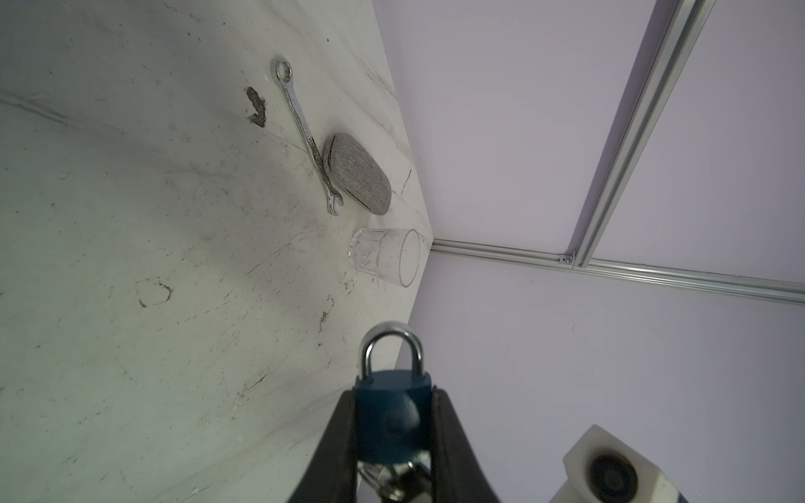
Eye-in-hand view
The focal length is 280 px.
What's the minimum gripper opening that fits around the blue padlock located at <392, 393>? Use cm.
I'd say 2.4 centimeters.

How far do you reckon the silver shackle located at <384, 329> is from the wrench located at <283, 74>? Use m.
About 0.284 meters apart.

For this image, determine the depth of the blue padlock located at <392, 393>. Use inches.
Roughly 3.4 inches from the viewpoint.

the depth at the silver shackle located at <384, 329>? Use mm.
Roughly 100 millimeters from the viewpoint.

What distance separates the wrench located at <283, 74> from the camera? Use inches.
About 11.1 inches from the camera.

